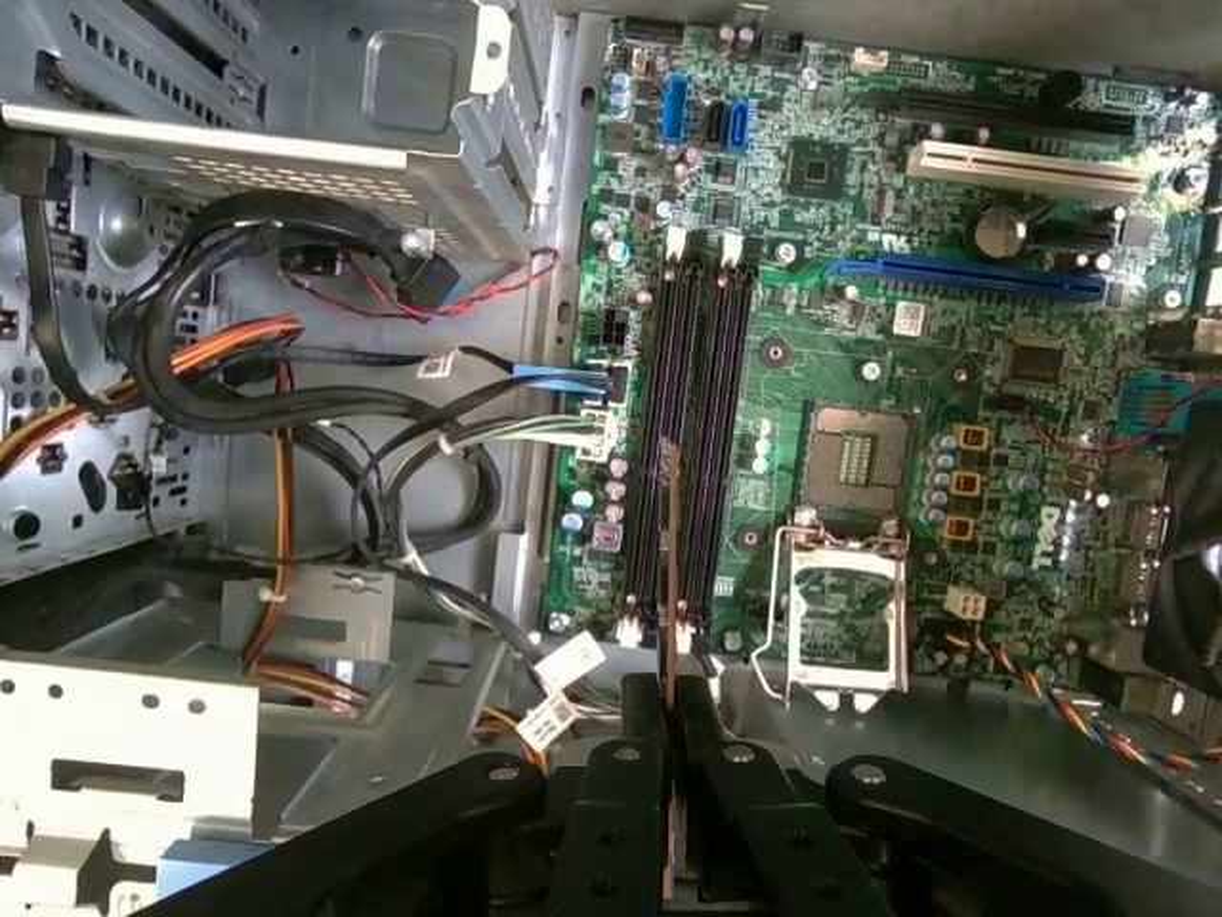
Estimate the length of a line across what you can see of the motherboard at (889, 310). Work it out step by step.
Physical span ≈ 24.5 cm
Edge pixels: (832, 686), (929, 57)
Span in the image = sqrt((929 - 832)^2 + (686 - 57)^2) = 636 px
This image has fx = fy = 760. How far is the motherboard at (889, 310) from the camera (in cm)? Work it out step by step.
Distance = focal length * physical span / span in the image = 760 * 24.5 / 636 = 29.3 cm
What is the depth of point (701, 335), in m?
0.293
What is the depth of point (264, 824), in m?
0.167
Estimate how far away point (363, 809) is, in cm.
9.6
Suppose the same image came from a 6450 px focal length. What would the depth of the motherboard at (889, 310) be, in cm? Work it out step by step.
Distance = focal length * physical span / span in the image = 6450 * 24.5 / 636 = 248.5 cm
